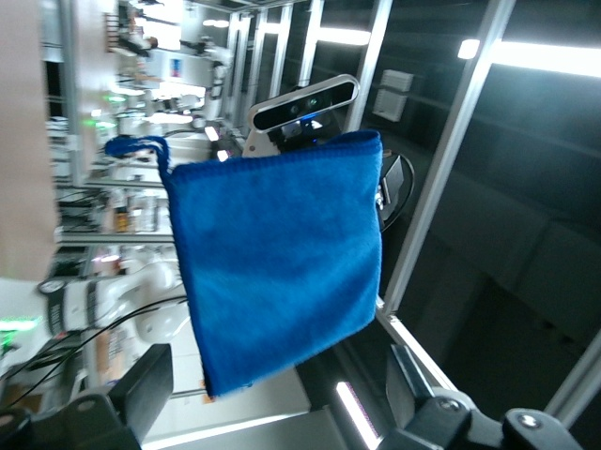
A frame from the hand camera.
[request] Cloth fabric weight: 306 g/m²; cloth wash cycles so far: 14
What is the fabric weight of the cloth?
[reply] The cloth's fabric weight is 306 g/m².
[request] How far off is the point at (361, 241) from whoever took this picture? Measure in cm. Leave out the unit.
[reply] 25.0
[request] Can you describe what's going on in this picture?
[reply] A blue cloth with a corded edge hangs in the middle of the view, in front of a silver camera-like device. Black gripper fingers reach in from the bottom corners. Behind them is a cluttered, brightly lit workspace with metal framing and dark panels, and the view is tilted sideways.
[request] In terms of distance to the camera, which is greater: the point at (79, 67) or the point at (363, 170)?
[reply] point at (79, 67)
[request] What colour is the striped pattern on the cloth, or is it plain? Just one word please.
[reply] Plain
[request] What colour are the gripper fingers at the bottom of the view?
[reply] Black
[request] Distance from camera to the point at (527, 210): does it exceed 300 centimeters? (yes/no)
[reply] No.
